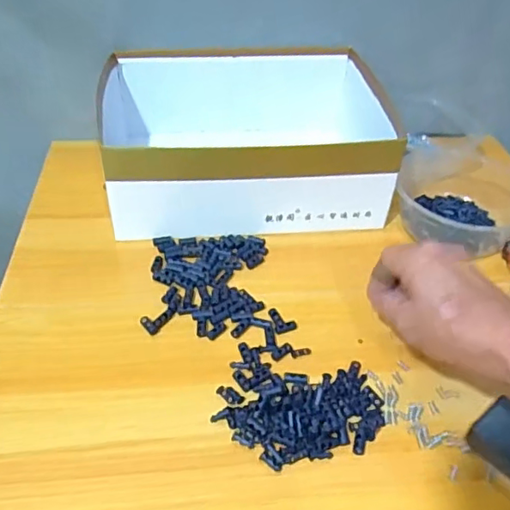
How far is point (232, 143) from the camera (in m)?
0.570
